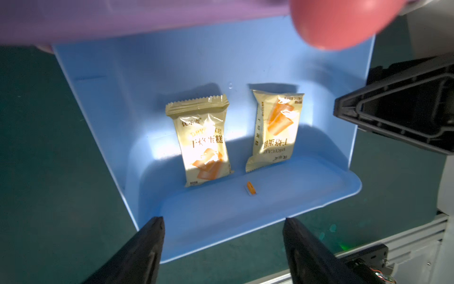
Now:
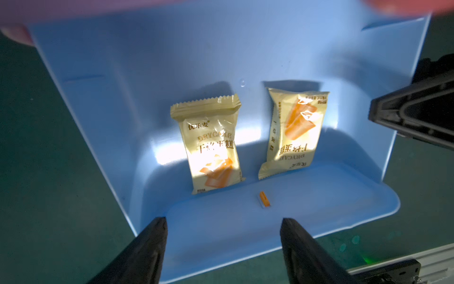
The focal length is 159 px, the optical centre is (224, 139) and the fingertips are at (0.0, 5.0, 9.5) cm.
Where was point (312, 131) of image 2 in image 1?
[291, 127]
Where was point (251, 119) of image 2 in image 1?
[238, 117]
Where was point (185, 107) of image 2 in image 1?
[179, 106]
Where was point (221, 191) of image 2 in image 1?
[212, 183]
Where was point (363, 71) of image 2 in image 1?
[331, 75]
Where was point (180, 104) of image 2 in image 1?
[174, 103]
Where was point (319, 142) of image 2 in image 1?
[297, 137]
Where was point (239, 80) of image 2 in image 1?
[227, 82]
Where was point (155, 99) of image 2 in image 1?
[151, 98]
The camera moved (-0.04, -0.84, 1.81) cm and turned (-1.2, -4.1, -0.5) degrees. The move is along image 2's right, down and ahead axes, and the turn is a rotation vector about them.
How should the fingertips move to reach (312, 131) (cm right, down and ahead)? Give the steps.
Same point in image 1: (291, 127)
Lens distortion: small
With the camera's turn undone = (291, 127) rotated by (1.2, 4.1, 0.5) degrees = (305, 124)
Parallax in x = 305 − 312 = -7 px, too small to triangulate
Depth by eye ≈ 16.1 cm
Right of the camera = (x − centre x) × depth ÷ focal length = (312 − 224) × 16.1 ÷ 159 = 8.9 cm
Down from the camera = (y − centre y) × depth ÷ focal length = (131 − 139) × 16.1 ÷ 159 = -0.8 cm
From the fingertips = (right, down, depth) − fingertips = (8.9, -0.8, 16.1) − (0.0, 5.0, 9.5) = (8.9, -5.8, 6.6) cm
Is that point where the fingertips would close? no
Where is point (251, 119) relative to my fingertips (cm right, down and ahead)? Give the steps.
Same point in image 1: (238, 117)
Lens distortion: small
With the camera's turn undone = (238, 117) rotated by (1.2, 4.1, 0.5) degrees = (250, 114)
Parallax in y = 114 − 119 = -5 px, too small to triangulate
Depth by eye ≈ 17.4 cm
Right of the camera ≈ 2.9 cm
Down from the camera ≈ -2.0 cm
From the fingertips = (right, down, depth) − fingertips = (2.9, -2.0, 17.4) − (0.0, 5.0, 9.5) = (2.9, -7.0, 7.9) cm
Is that point where the fingertips would close? no
